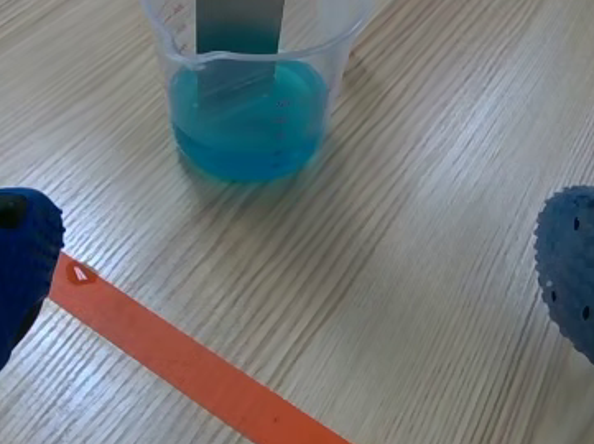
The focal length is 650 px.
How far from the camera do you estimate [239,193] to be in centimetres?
30.2

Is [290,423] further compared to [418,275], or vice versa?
[418,275]

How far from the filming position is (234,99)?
0.257 meters

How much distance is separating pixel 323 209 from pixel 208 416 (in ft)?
0.359

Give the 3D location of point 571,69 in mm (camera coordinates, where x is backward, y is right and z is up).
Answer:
(-379, 158, 88)

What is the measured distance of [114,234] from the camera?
282 millimetres

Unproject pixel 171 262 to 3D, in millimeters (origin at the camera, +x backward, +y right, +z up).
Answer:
(-277, -54, -17)

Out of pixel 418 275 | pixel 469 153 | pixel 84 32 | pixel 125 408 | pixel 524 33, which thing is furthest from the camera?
pixel 524 33

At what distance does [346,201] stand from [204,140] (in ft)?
0.238

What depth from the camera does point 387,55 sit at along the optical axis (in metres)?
0.373

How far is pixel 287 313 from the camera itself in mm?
268

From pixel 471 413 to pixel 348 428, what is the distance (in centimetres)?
4.7

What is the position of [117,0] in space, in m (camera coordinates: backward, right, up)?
(-0.385, -0.111, 0.137)

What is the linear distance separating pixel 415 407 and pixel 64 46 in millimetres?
266

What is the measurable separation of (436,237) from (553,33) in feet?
0.603

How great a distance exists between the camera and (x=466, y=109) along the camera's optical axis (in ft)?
1.152

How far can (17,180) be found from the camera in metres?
0.295

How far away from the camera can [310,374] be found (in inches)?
9.97

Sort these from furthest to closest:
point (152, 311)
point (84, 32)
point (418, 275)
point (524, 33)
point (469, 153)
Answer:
1. point (524, 33)
2. point (84, 32)
3. point (469, 153)
4. point (418, 275)
5. point (152, 311)

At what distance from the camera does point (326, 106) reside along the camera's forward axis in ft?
0.938

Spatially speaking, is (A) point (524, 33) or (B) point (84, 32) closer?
(B) point (84, 32)

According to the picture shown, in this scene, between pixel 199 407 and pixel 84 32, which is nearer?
pixel 199 407

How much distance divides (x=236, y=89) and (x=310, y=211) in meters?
0.074
